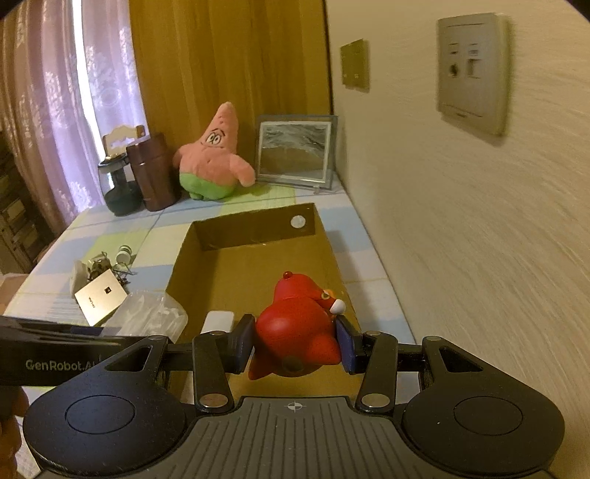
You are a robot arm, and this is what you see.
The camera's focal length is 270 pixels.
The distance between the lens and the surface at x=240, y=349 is 3.8 inches.
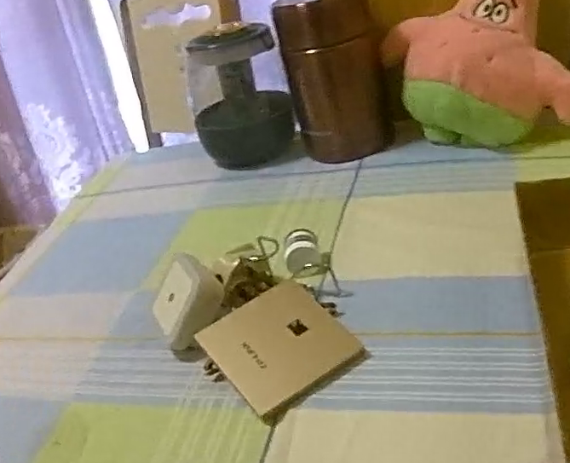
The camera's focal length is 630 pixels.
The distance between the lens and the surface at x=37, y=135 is 77.0 inches.
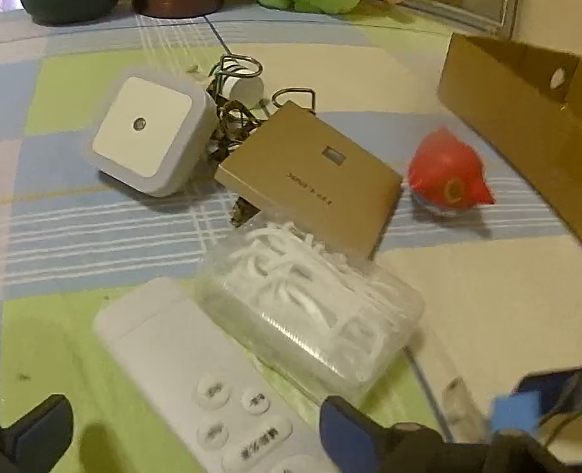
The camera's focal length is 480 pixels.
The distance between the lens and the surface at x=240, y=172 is 9.2 inches.
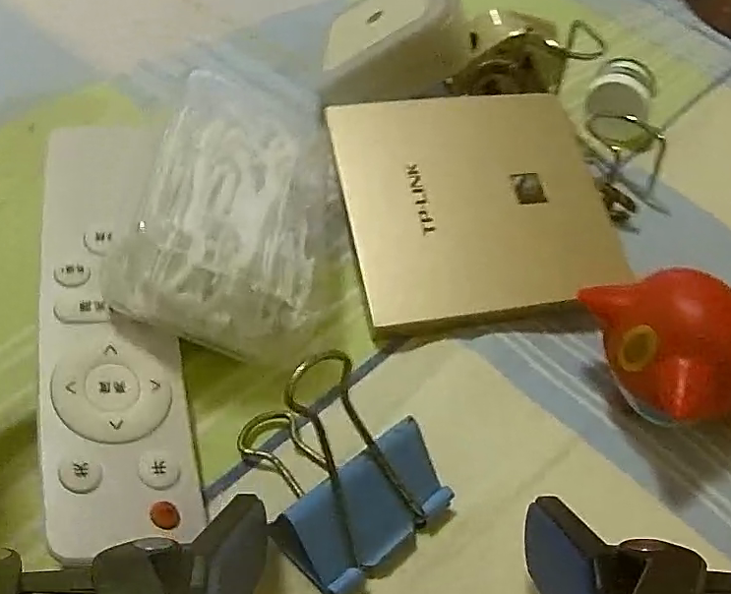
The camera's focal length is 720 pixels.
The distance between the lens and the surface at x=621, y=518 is 6.9 inches.
